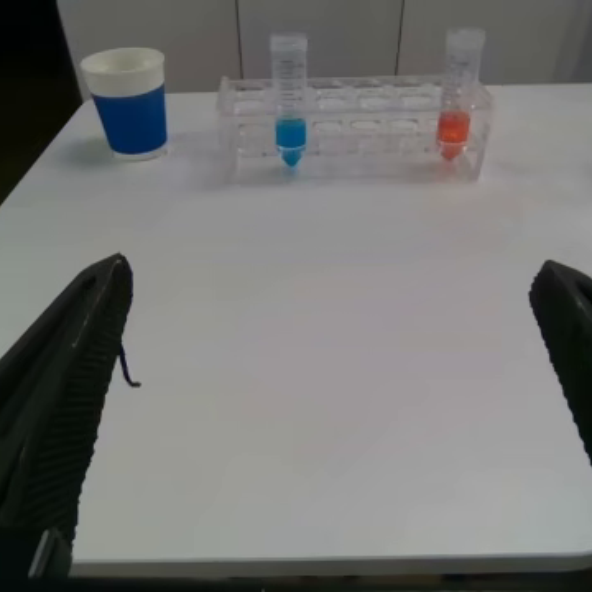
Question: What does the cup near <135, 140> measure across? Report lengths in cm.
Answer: 6.3

